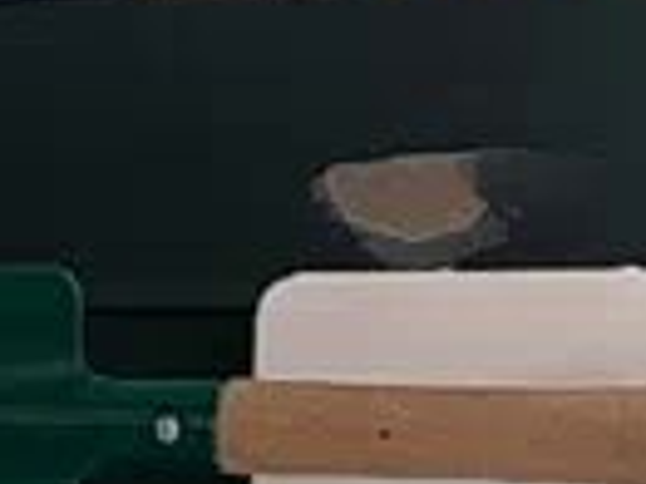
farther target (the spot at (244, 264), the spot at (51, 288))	The spot at (244, 264).
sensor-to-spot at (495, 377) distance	27.0 cm.
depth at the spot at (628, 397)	18.5 cm.
